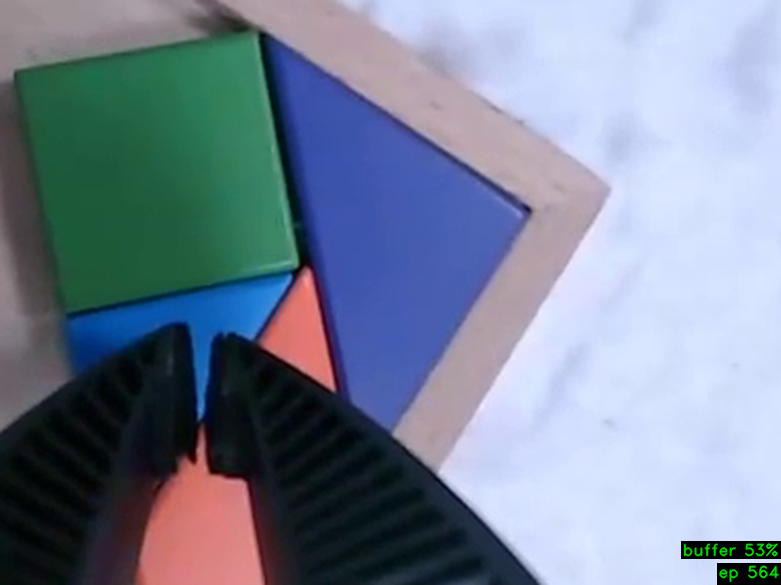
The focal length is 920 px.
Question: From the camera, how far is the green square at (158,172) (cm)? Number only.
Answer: 13.2

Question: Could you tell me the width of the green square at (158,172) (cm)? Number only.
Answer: 3.5

